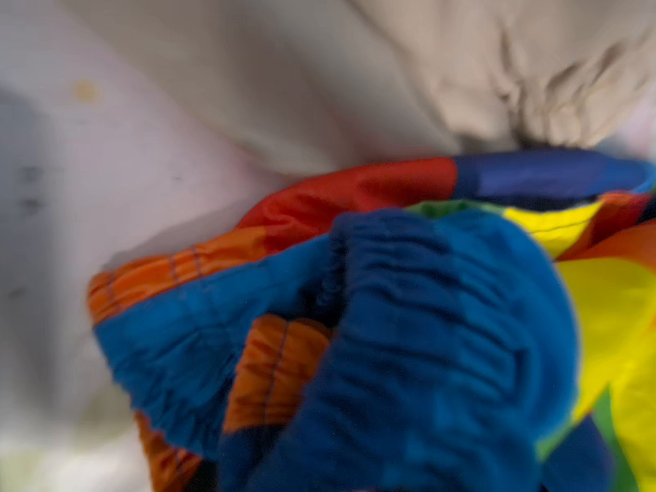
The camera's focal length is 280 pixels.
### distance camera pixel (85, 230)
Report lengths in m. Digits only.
0.061

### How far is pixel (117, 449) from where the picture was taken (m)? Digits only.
0.075

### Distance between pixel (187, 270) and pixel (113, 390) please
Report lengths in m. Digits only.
0.040

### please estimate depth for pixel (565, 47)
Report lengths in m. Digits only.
0.099

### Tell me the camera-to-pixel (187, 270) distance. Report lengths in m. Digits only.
0.070

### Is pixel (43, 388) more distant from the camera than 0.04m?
yes

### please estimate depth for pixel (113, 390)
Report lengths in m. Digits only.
0.071

